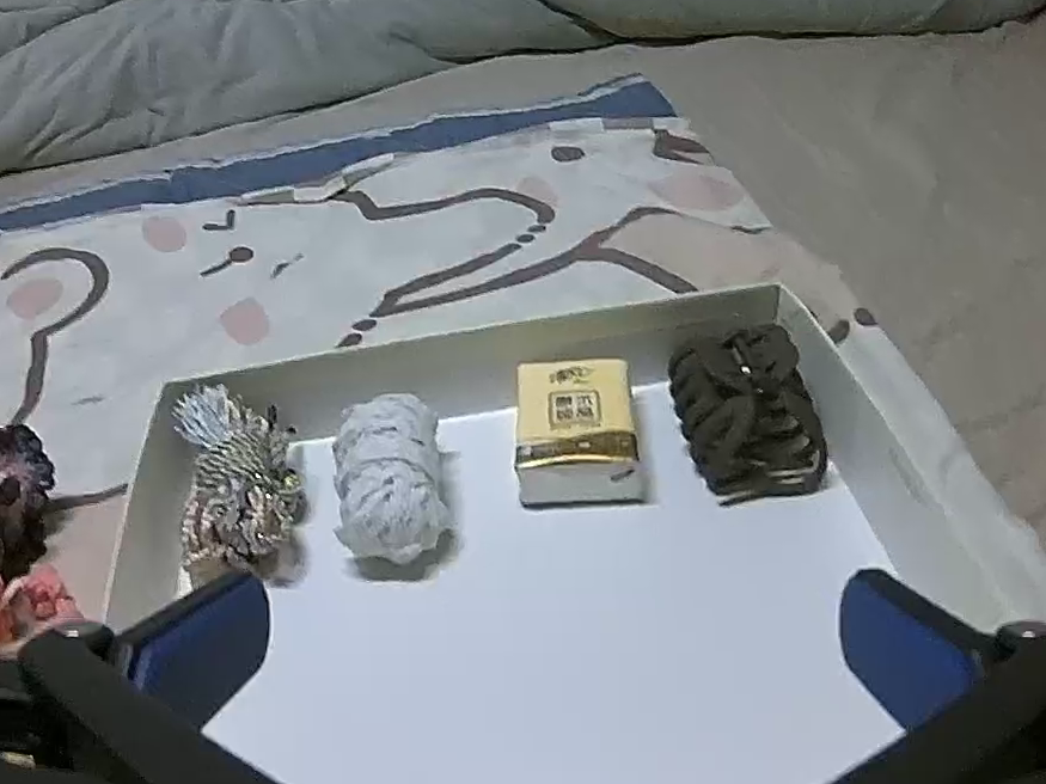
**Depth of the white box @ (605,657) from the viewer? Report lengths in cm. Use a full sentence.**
The estimated depth of the white box @ (605,657) from the camera is 33.4 centimetres.

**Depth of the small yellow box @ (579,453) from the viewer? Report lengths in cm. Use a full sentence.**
The estimated depth of the small yellow box @ (579,453) from the camera is 38.5 centimetres.

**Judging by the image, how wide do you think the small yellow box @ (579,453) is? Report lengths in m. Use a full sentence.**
The small yellow box @ (579,453) has a width of 0.052 metres.

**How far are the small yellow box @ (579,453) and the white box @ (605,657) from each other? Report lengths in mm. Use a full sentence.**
The distance separating the small yellow box @ (579,453) and the white box @ (605,657) is roughly 92 millimetres.

